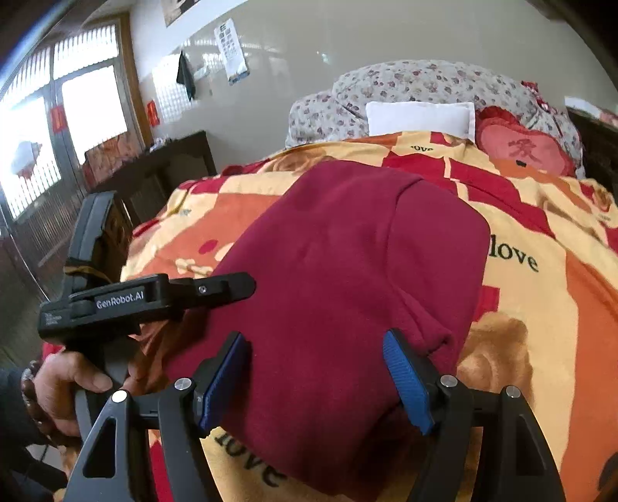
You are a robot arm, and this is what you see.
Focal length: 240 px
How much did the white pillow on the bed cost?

Can't tell from the photo

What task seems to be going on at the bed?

Handling or folding a maroon cloth item

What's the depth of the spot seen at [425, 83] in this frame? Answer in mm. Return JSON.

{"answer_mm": 602}

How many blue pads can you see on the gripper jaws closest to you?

Two

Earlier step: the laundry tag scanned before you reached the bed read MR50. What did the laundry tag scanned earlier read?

The laundry tag scanned earlier read MR50.

